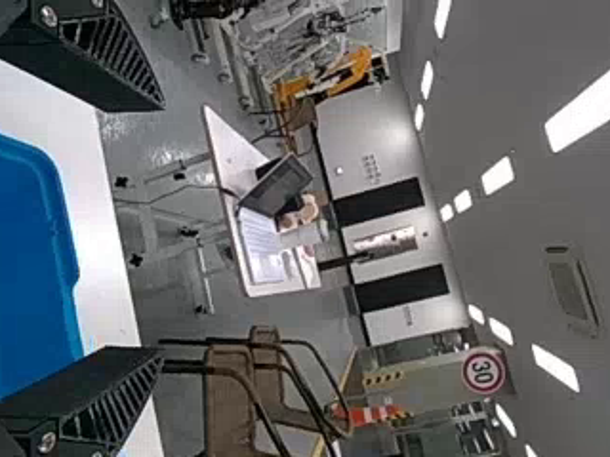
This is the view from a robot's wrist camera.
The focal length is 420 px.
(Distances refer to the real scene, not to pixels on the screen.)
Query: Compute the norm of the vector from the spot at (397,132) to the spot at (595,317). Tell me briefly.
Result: Estimated: 18.7 ft.
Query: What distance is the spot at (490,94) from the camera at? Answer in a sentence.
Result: It's roughly 15.5 ft from the lens.
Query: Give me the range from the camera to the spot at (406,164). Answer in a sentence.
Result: The depth is 28.2 ft.
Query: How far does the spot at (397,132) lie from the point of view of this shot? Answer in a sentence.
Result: I'd say 27.8 ft.
